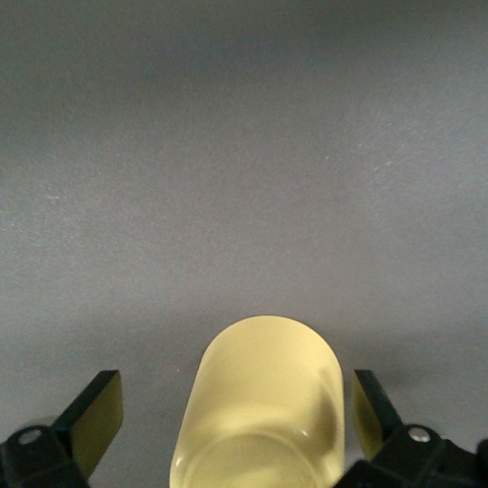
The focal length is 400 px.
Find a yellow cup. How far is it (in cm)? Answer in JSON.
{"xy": [264, 426], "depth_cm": 12.2}
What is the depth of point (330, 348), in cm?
20.2
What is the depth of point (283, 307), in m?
0.202
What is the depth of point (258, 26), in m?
0.195
